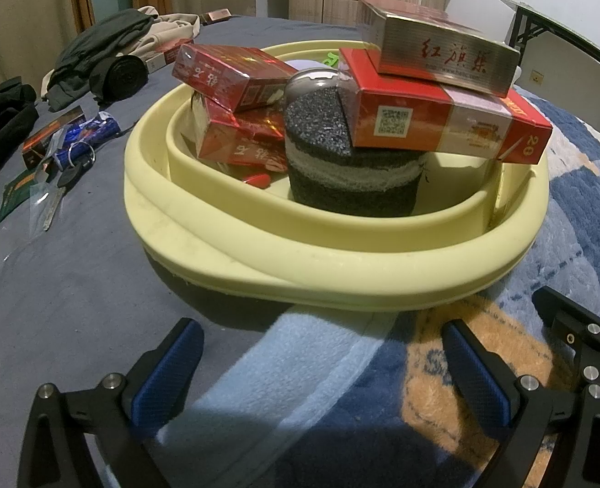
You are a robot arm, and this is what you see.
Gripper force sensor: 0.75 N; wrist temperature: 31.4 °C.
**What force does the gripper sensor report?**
The gripper force sensor reports 0.75 N.

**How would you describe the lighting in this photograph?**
The scene is lit by rather dim indoor light, with soft shadows beneath the basin.

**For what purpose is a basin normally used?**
Holding water for washing

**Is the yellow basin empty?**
No, it is not.

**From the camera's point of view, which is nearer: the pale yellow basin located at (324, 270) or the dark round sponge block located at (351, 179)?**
The pale yellow basin

